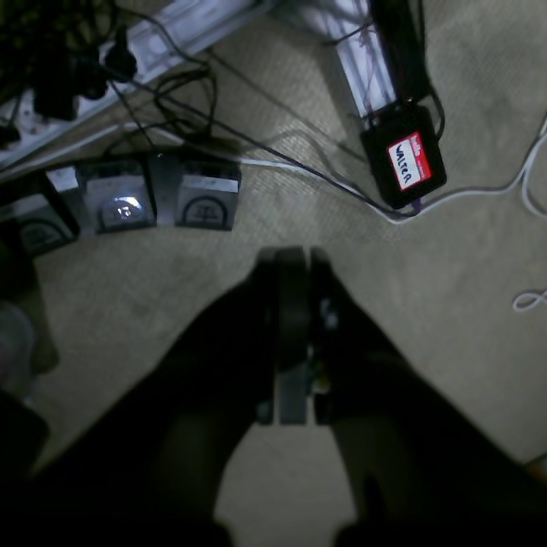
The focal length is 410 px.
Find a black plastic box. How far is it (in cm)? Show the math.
Location: (404, 156)
Edge pixels: (390, 112), (420, 197)
Apparent size = √((420 - 390)² + (197 - 112)²) = 90 px
Physical size ≈ 13.5 cm
Depth = focal length · physical size / apparent size = 410 · 13.5 / 90 = 61.5 cm
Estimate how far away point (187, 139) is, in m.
0.625
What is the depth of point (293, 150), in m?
0.670
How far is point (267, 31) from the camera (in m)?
0.583
